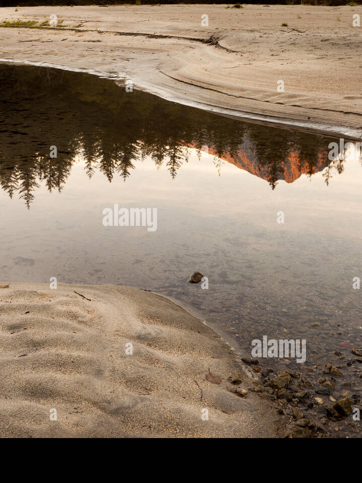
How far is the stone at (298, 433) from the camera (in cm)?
412.9
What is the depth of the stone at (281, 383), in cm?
471.5
